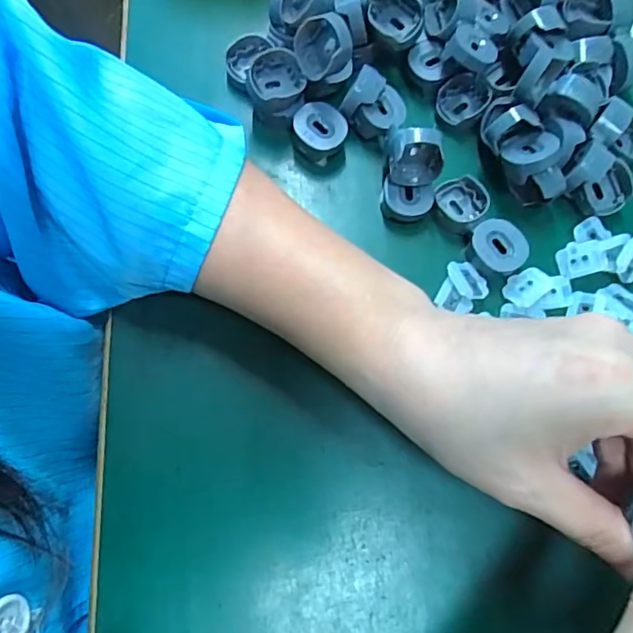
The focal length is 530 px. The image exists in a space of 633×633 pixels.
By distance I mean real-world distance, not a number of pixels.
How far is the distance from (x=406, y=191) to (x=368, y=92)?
2.19 inches

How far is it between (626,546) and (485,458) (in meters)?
0.055

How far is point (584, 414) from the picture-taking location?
0.157 meters

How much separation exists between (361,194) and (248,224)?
3.74 inches

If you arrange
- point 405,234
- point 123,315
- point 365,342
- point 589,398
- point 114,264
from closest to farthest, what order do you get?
point 589,398, point 365,342, point 114,264, point 123,315, point 405,234

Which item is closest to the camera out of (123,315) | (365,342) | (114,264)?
(365,342)

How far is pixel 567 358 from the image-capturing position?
0.163 metres

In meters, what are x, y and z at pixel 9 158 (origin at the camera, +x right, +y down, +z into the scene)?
(-0.107, -0.055, 0.184)

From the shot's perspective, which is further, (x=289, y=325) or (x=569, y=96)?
(x=569, y=96)

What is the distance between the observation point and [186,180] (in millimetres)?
206

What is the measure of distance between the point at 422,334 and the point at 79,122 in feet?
0.479

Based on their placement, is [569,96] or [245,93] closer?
[569,96]

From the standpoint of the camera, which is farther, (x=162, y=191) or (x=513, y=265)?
(x=513, y=265)

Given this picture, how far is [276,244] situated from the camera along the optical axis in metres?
0.205

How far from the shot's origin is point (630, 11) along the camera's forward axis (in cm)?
28.7

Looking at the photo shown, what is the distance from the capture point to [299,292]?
0.655 ft

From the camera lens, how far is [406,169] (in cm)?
26.4

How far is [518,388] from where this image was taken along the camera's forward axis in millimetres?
168

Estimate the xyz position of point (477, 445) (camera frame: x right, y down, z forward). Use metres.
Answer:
(0.054, 0.043, 0.176)

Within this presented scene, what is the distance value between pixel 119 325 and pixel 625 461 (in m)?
0.223

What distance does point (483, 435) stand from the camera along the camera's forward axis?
0.174 meters

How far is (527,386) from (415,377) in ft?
0.128

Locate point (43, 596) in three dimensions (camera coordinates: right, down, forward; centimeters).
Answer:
(-10.1, 10.4, 19.6)
